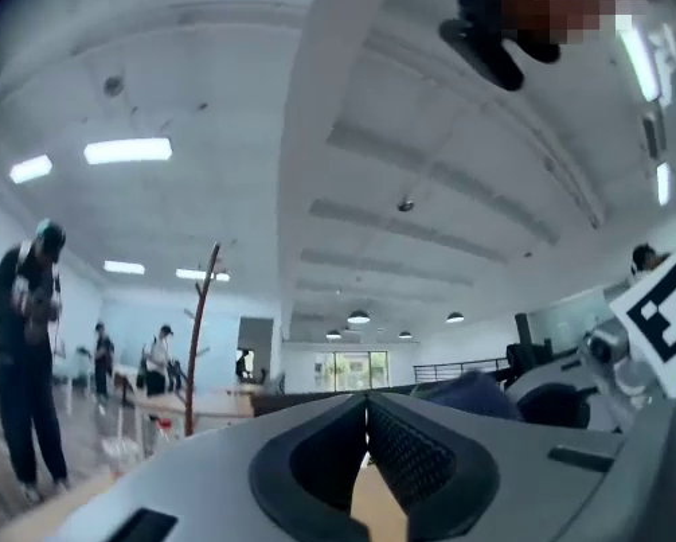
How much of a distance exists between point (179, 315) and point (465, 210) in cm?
677.9

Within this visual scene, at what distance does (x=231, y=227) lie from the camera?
3706 mm

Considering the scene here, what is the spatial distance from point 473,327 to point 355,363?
418.0 cm

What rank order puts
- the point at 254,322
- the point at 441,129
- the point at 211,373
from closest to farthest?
the point at 441,129 → the point at 211,373 → the point at 254,322

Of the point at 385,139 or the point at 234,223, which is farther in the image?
the point at 234,223

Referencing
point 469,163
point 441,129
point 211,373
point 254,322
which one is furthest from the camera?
point 254,322

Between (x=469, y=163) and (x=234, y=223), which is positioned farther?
(x=234, y=223)

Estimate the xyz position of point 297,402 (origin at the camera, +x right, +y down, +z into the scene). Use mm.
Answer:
(-165, 492, 674)

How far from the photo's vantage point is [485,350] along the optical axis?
16.550 ft

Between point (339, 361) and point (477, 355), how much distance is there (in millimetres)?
4548

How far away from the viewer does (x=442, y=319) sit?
247.98 inches

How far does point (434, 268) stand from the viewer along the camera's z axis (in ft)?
17.433

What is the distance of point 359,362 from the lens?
623.8 centimetres

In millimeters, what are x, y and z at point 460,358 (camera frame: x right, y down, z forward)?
(3892, 2761, 5393)

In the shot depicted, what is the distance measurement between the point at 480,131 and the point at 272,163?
2705mm

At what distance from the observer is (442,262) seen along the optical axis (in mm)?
5072

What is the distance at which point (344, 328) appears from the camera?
6927 mm

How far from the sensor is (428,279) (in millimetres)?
5814

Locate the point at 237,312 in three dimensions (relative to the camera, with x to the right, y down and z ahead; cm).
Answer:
(-261.1, 101.6, 497.6)

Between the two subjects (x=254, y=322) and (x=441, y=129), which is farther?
(x=254, y=322)

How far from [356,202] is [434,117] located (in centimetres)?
181.5

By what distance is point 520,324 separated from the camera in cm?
478.1

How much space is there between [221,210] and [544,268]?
844.6cm
